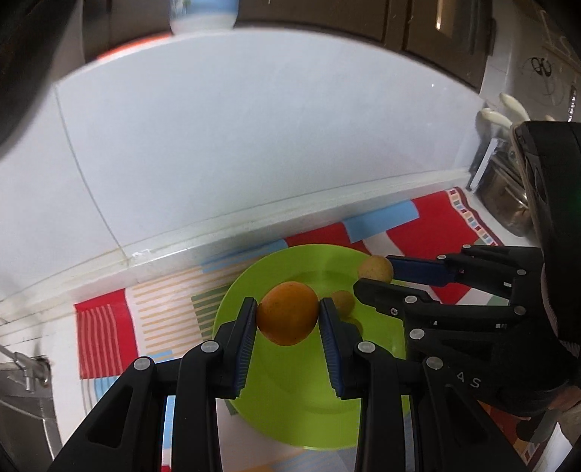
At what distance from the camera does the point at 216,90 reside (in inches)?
5.99

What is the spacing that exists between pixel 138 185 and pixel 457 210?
532 millimetres

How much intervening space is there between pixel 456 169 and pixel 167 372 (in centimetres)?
59.9

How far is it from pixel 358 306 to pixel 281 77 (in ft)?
0.786

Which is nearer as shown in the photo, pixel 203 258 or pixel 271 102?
pixel 271 102

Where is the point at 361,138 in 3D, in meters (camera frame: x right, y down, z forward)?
(0.086, -0.119, 0.254)

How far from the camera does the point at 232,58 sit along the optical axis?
0.137 metres

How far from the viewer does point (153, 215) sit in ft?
0.664

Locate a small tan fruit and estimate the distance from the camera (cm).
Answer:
[343,299], 22.3 cm

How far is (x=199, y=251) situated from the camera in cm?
24.4

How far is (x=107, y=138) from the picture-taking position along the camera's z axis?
130 mm

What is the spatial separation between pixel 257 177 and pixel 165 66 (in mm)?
145

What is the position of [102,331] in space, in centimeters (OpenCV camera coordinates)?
(-21.5, 10.7, 18.1)

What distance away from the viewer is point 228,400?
166mm

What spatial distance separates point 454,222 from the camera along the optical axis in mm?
362

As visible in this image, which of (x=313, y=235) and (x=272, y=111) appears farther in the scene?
(x=313, y=235)

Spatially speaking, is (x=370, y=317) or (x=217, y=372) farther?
(x=370, y=317)

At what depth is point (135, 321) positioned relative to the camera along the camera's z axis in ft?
0.664

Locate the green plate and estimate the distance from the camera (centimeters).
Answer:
(290, 403), 16.2 centimeters
